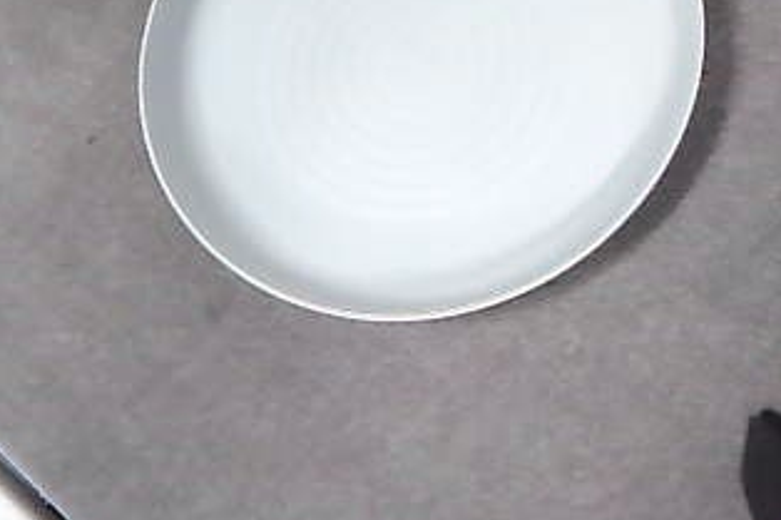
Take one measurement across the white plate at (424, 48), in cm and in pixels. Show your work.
True size ≈ 18.3 cm
Opposite edges: (143, 59), (700, 59)
Apparent size = 700 − 143 = 557 px
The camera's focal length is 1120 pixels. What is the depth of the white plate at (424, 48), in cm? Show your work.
Depth = focal length × true size / apparent size = 1120 × 18.3 / 557 = 36.8 cm
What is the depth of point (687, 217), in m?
0.339
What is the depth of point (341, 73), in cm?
38.1
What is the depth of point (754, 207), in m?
0.335
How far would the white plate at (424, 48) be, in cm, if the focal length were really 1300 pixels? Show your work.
Depth = focal length × true size / apparent size = 1300 × 18.3 / 557 = 42.7 cm
